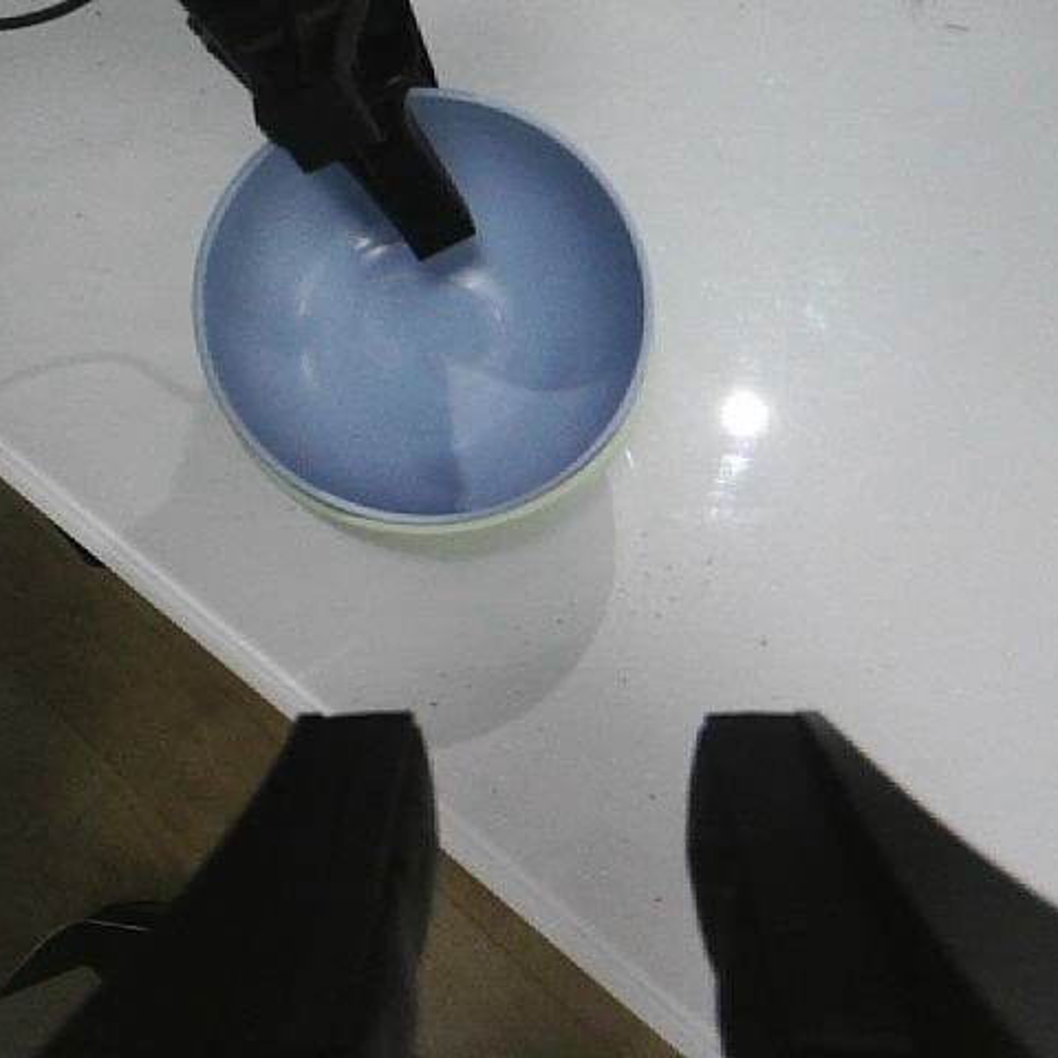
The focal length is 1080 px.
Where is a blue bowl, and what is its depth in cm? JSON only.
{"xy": [441, 391], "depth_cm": 37.7}
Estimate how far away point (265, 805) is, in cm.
8.9
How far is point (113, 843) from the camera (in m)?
1.067
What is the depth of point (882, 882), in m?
0.078
